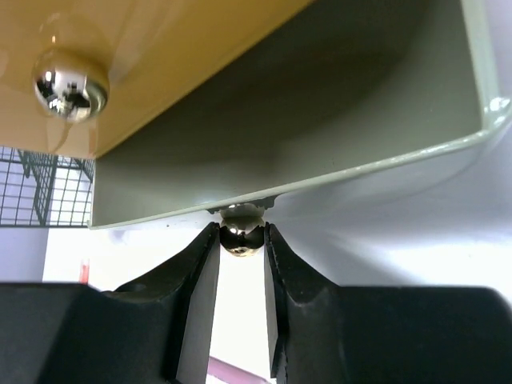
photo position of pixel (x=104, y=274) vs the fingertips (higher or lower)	Lower
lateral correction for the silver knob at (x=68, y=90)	Left by 5 cm
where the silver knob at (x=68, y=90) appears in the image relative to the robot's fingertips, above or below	Above
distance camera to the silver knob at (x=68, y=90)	10 cm
